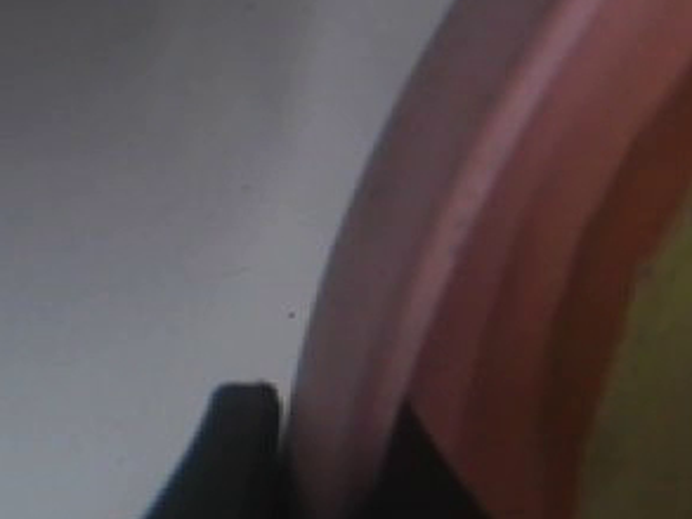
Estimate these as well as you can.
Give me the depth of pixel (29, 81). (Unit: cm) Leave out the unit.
21.9

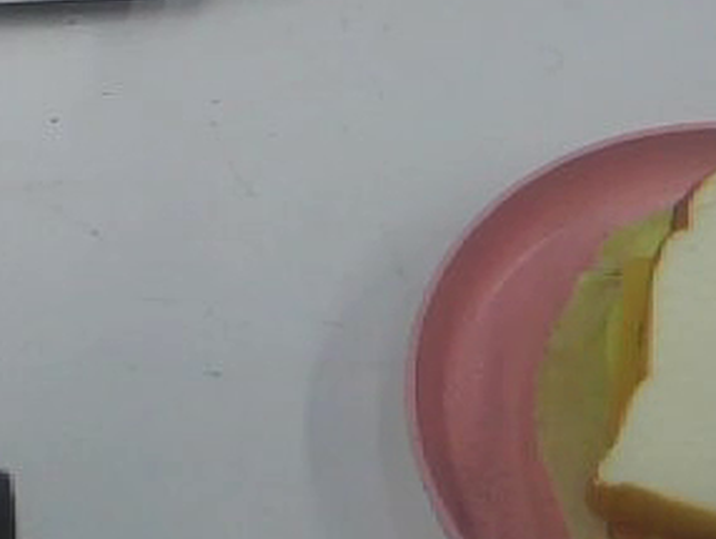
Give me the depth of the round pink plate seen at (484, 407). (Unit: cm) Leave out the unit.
40.1

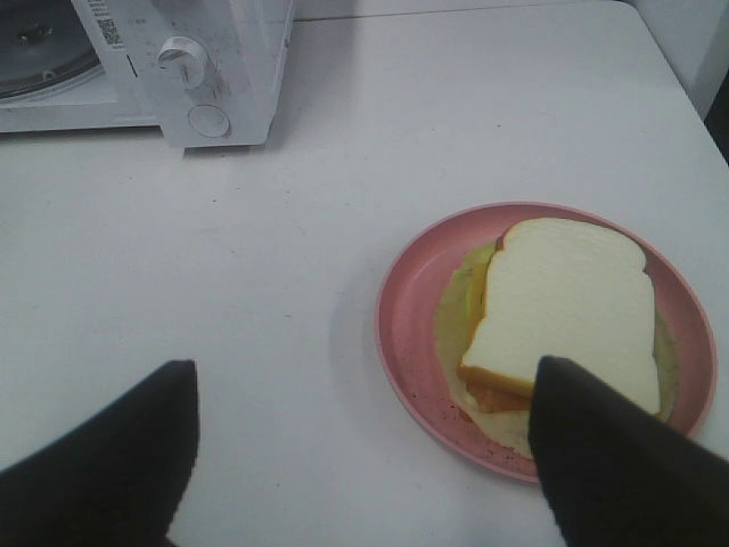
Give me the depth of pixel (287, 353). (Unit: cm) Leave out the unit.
40.5

